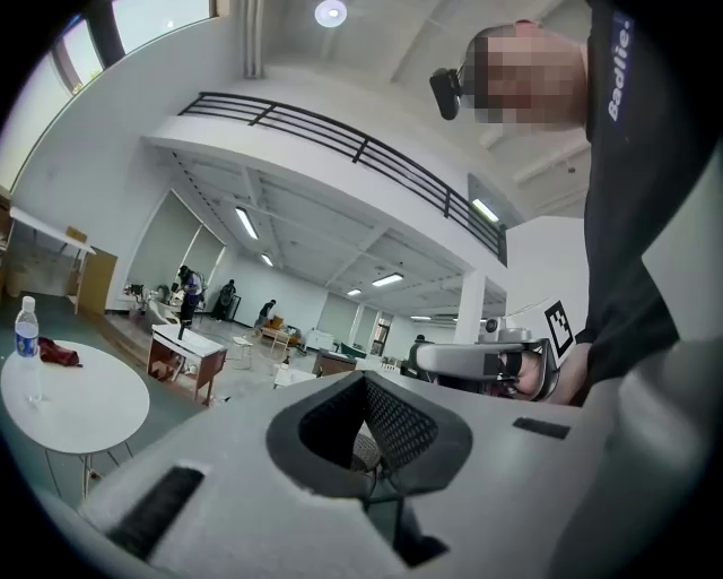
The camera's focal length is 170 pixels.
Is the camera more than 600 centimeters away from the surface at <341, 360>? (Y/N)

N

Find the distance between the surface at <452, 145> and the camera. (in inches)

104.9 inches

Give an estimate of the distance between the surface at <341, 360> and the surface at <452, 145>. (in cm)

501.2 centimeters

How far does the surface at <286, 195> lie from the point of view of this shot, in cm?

223.8 centimeters

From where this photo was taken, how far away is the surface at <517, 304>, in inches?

84.6 inches

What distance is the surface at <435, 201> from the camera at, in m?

2.285 meters

